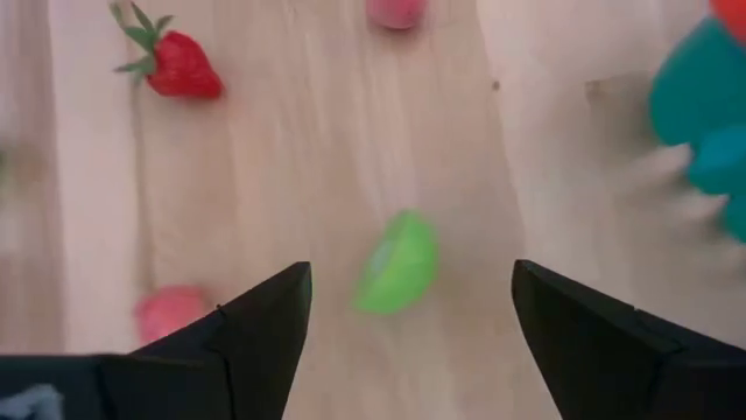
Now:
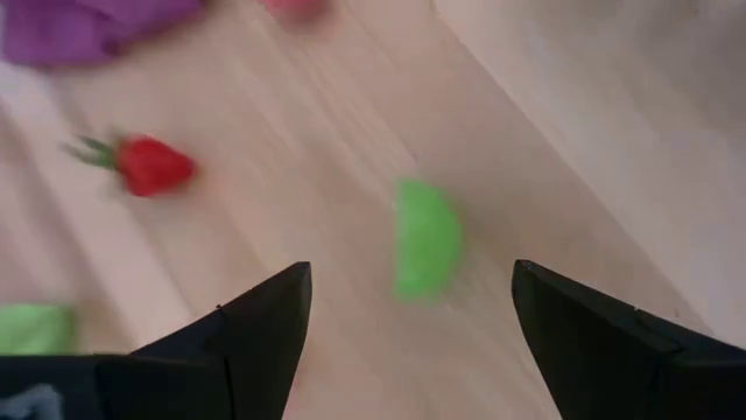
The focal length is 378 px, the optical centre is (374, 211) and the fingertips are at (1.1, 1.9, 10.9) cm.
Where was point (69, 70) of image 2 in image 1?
out of view
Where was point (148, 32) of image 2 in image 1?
out of view
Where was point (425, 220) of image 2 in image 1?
[414, 258]
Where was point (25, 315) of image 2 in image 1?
out of view
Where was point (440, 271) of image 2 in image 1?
[404, 300]
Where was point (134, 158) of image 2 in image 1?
[173, 50]
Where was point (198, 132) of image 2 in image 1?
[241, 62]
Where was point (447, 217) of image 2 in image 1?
[430, 259]
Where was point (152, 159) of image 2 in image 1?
[187, 61]
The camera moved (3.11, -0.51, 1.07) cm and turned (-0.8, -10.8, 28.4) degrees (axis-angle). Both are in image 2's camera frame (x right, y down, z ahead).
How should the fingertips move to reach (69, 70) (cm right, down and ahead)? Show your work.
In image 1: out of view, so can't triangulate
Depth ≈ 22.9 cm
Right of the camera ≈ -18.8 cm
Down from the camera ≈ -8.7 cm
Offset = (right, down, depth) − fingertips = (-18.8, -8.7, 22.9) − (1.1, 1.9, 10.9) = (-19.9, -10.6, 12.0) cm
Between the fingers? no
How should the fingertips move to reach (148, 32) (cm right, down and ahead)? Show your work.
In image 1: out of view, so can't triangulate
Depth ≈ 20.9 cm
Right of the camera ≈ -12.7 cm
Down from the camera ≈ -10.1 cm
Offset = (right, down, depth) − fingertips = (-12.7, -10.1, 20.9) − (1.1, 1.9, 10.9) = (-13.8, -12.0, 10.0) cm
Between the fingers? no
